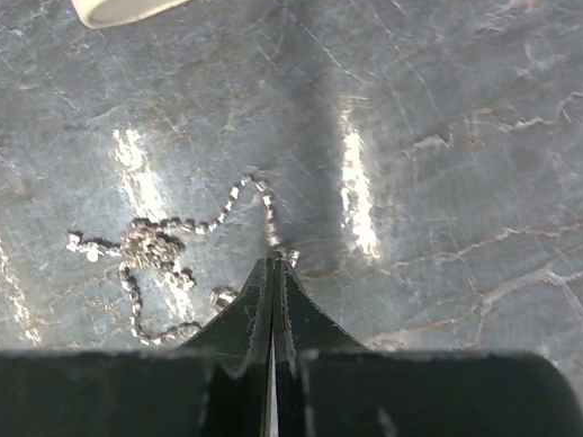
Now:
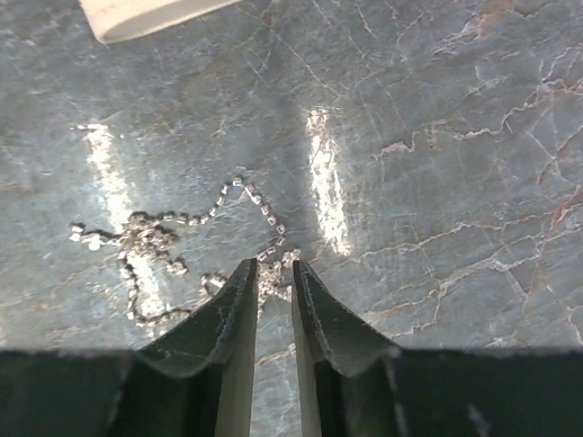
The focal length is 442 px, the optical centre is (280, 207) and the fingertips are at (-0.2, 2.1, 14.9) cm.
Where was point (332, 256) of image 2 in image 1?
[358, 267]
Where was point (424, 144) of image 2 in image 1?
[464, 138]
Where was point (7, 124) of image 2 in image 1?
out of view
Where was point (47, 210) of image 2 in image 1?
[42, 217]
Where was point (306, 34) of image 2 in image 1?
[325, 12]
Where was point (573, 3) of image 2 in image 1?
out of view
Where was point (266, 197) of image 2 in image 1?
[282, 200]
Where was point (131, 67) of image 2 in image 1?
[127, 56]
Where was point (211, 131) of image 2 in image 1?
[218, 126]
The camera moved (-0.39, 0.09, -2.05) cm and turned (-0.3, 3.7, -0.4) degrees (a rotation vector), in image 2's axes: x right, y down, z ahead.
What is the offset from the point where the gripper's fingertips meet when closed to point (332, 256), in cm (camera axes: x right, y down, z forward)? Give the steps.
Same point in image 1: (358, 267)
Lens distortion: small
Without the rotation = (358, 267) rotated by (0.3, -3.7, 0.4) degrees = (328, 265)
Disparity in y = 265 - 256 = 9 px, too small to triangulate
Depth ~ 17.9 cm
Right of the camera = (x - centre x) * depth / focal length = (332 - 280) * 17.9 / 442 = 2.1 cm
Down from the camera = (y - centre y) * depth / focal length = (256 - 207) * 17.9 / 442 = 2.0 cm
From the fingertips = (right, down, depth) - fingertips = (2.1, 2.0, 17.9) - (-0.2, 2.1, 14.9) = (2.3, -0.1, 3.0) cm
Is that point where the fingertips would close? no
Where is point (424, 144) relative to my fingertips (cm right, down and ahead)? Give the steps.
Same point in image 1: (464, 138)
Lens distortion: small
Without the rotation = (464, 138) rotated by (0.3, -3.7, 0.4) degrees = (432, 138)
Disparity in x = 432 - 424 = 8 px, too small to triangulate
Depth ~ 16.9 cm
Right of the camera = (x - centre x) * depth / focal length = (424 - 280) * 16.9 / 442 = 5.5 cm
Down from the camera = (y - centre y) * depth / focal length = (144 - 207) * 16.9 / 442 = -2.4 cm
From the fingertips = (right, down, depth) - fingertips = (5.5, -2.4, 16.9) - (-0.2, 2.1, 14.9) = (5.7, -4.5, 2.0) cm
Is that point where the fingertips would close? no
